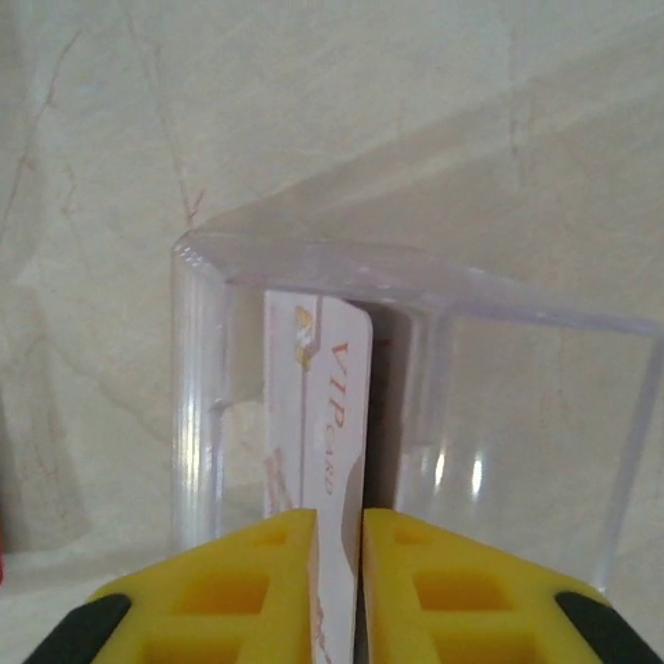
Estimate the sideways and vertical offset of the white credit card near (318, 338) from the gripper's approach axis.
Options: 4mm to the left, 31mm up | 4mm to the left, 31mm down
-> 4mm to the left, 31mm up
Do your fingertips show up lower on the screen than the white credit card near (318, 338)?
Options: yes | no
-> yes
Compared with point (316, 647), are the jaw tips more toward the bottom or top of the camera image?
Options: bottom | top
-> top
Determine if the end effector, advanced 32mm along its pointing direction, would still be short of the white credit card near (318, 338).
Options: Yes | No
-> No
